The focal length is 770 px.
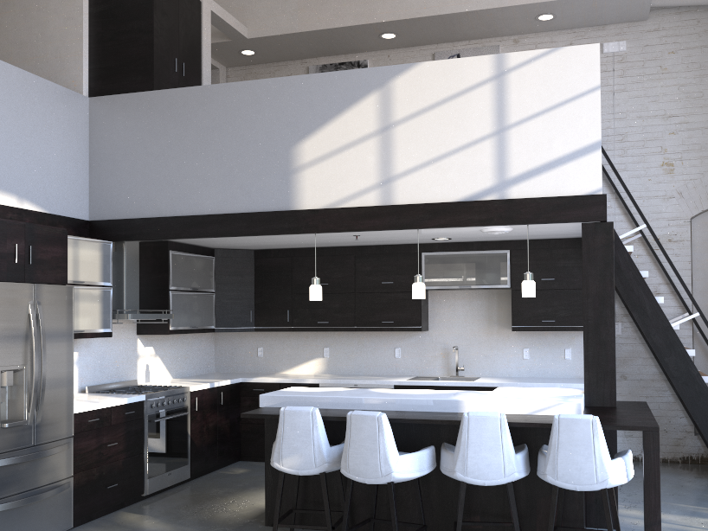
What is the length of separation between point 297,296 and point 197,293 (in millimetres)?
1075

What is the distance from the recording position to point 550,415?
16.3ft

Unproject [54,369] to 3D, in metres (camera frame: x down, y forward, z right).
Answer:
(0.73, 5.35, -2.08)

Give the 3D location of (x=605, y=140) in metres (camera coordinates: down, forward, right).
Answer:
(-1.33, 8.16, 2.67)

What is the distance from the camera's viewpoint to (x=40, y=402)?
5.16 meters

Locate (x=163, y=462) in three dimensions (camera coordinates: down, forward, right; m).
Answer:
(1.72, 6.65, -1.66)

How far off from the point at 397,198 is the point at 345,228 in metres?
0.47

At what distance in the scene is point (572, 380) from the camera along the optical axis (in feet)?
24.2

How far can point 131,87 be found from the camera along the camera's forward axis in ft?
22.5

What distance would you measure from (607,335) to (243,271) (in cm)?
430

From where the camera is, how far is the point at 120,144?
22.3ft

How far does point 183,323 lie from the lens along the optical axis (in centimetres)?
767

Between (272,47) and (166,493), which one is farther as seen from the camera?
(272,47)

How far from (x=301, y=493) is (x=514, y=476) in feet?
5.50

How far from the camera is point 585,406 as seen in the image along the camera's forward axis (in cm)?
541

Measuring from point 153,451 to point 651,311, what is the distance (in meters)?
4.62

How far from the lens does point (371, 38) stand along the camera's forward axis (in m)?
8.61

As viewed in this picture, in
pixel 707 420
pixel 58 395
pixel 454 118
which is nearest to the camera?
pixel 58 395

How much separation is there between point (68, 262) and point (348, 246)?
121 inches

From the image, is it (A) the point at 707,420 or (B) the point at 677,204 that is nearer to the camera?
(A) the point at 707,420

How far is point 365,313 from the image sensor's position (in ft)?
26.6

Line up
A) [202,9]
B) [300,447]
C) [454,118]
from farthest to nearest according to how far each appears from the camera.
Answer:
1. [202,9]
2. [454,118]
3. [300,447]

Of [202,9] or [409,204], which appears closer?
[409,204]
